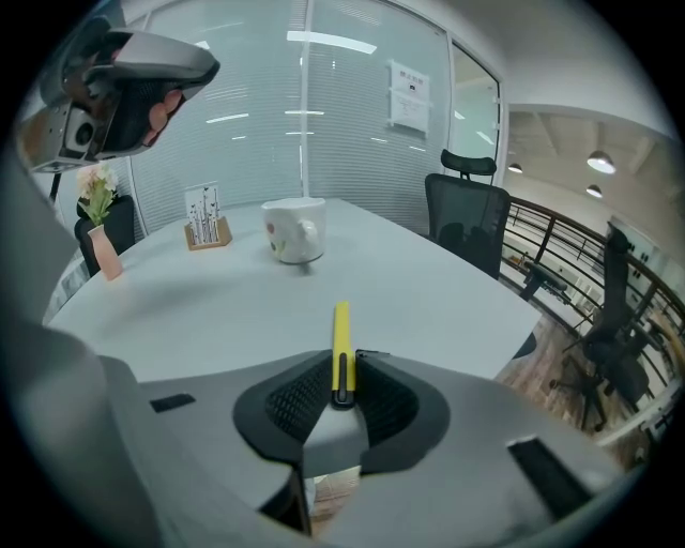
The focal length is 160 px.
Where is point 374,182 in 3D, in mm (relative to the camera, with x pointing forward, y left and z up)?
(987, -213, 591)

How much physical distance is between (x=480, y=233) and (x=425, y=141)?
0.783 m

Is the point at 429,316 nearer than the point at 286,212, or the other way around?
the point at 429,316

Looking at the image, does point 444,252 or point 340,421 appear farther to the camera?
point 444,252

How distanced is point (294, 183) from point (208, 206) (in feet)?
2.179

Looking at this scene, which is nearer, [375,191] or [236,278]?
[236,278]

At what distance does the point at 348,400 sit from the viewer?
0.087 m

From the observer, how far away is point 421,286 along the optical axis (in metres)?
0.199

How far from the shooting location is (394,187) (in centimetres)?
104.7

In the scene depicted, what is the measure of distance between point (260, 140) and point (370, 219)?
770mm

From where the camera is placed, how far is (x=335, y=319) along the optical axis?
140 mm

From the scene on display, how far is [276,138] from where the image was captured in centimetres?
69.0

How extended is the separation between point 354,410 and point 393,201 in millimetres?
1237

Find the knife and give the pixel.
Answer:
(340,343)

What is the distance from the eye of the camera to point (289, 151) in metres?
0.746

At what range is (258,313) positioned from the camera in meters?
0.155

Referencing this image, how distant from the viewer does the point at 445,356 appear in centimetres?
11.3

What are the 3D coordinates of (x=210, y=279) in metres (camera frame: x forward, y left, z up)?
(0.202, 0.196, -0.013)
